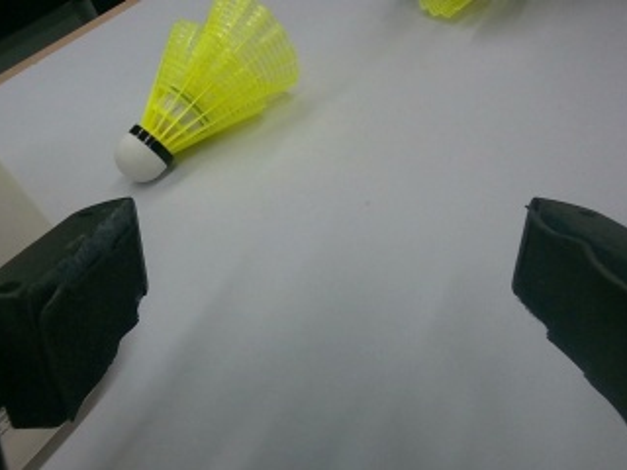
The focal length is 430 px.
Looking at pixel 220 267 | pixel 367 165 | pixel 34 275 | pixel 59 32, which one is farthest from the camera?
pixel 59 32

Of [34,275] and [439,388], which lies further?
[439,388]

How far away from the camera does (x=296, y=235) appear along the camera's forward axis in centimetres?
18.5

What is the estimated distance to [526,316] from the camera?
0.142m

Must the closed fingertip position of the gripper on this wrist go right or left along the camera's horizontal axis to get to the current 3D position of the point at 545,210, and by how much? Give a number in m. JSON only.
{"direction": "right", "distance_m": 0.044}

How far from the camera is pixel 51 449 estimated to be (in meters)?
0.137

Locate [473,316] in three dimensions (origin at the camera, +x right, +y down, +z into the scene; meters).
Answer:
(0.054, 0.027, 0.145)

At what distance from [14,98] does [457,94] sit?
35.1 cm

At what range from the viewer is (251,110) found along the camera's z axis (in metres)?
0.246

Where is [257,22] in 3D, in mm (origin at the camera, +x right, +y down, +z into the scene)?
(-31, -118, 234)

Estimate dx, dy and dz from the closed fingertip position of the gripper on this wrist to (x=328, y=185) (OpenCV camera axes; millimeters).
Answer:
(5, -19, 96)

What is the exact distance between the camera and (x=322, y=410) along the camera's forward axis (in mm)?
132

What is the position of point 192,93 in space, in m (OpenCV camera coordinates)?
(-0.064, -0.075, 0.223)

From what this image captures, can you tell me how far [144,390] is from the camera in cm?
14.7

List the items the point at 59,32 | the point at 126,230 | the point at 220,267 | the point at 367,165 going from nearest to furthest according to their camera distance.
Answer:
the point at 126,230 < the point at 220,267 < the point at 367,165 < the point at 59,32

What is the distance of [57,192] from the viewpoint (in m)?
0.240

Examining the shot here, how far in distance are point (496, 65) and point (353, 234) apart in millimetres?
151

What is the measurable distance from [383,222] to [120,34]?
36.9 centimetres

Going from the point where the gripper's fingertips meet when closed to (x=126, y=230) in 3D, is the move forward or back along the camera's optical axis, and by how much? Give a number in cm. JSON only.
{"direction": "back", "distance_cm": 1.9}

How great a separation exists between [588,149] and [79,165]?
0.274 metres

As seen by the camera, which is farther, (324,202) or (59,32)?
(59,32)

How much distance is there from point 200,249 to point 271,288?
4.3 cm

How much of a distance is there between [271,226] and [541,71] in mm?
176

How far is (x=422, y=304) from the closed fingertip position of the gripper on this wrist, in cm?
6.4

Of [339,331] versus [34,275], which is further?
[339,331]

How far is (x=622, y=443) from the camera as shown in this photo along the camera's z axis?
0.113 meters

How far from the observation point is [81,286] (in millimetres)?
72
